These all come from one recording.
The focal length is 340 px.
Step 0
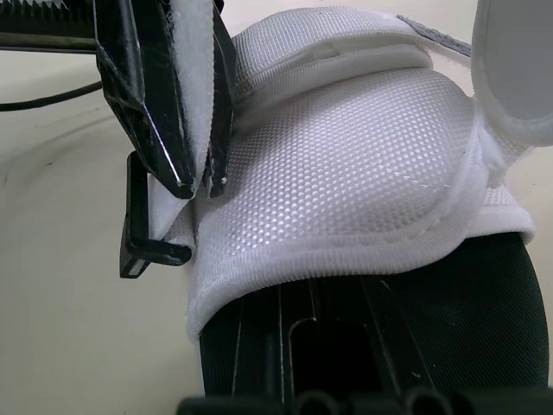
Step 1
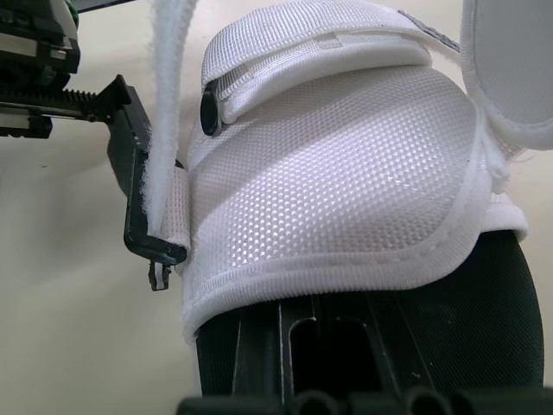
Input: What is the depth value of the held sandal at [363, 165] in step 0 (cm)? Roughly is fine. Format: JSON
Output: {"value_cm": 7}
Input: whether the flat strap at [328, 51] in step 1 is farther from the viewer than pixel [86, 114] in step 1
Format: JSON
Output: {"value": false}
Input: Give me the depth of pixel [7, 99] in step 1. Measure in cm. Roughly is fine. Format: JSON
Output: {"value_cm": 12}
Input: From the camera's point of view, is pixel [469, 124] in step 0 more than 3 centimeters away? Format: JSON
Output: {"value": true}
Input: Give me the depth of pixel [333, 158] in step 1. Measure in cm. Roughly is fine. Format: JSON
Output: {"value_cm": 7}
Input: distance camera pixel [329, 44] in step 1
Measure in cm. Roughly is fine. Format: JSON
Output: {"value_cm": 8}
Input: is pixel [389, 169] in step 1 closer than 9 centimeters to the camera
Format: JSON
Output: {"value": true}
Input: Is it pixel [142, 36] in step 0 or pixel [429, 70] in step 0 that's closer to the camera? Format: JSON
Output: {"value": "pixel [142, 36] in step 0"}
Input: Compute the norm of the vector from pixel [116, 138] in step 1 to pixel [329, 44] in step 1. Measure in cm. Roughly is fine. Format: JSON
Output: {"value_cm": 9}
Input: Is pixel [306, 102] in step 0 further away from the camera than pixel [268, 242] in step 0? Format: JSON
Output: {"value": true}
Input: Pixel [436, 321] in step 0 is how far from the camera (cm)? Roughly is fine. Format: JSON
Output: {"value_cm": 8}
